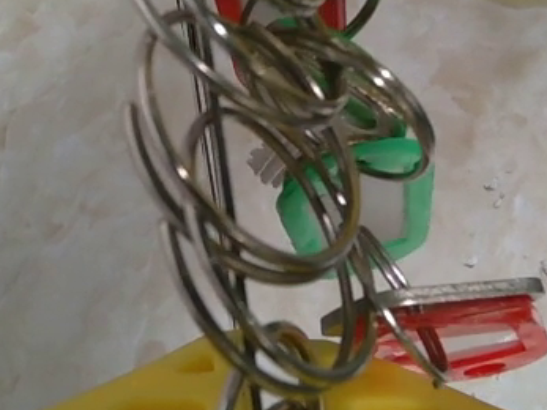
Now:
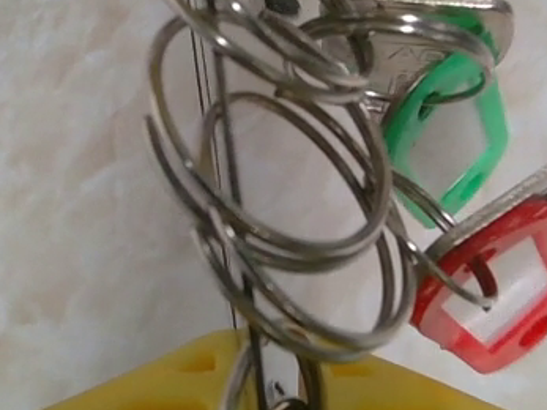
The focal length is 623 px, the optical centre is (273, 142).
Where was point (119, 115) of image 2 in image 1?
[14, 113]
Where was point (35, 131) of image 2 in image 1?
out of view
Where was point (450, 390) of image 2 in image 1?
on the gripper
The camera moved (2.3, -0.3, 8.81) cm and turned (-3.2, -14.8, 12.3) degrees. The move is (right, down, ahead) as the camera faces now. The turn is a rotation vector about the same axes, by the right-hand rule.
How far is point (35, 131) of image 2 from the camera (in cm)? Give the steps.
In image 1: out of view, so can't triangulate
Depth by eye ~ 38.6 cm
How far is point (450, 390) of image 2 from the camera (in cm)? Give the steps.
In image 1: it moves with the camera, so can't triangulate
Depth by eye ~ 7.4 cm
